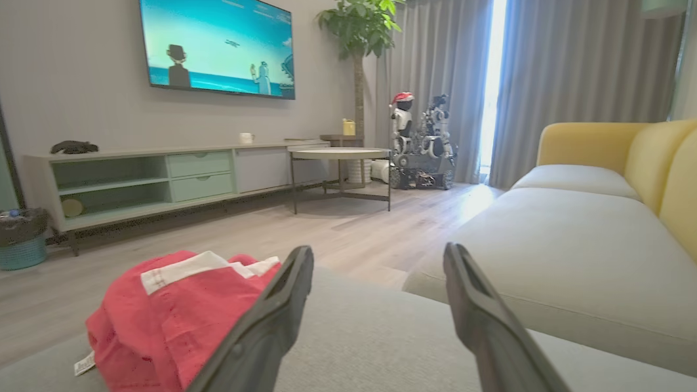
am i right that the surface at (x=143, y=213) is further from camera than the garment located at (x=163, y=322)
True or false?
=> true
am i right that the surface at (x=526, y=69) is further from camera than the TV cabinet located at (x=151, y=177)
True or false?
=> true
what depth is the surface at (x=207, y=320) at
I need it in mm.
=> 309
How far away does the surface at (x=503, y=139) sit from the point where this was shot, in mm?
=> 3459
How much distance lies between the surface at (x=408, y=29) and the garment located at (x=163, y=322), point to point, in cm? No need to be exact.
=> 430
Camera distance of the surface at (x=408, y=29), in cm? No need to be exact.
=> 397
